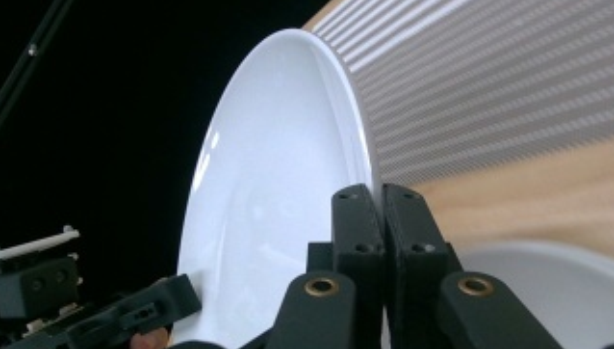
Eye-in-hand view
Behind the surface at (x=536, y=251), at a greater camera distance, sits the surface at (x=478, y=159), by 0.082m.
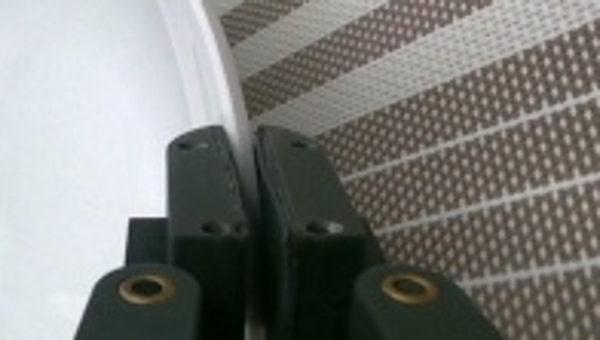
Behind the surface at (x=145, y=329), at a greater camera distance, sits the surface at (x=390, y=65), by 0.081m.
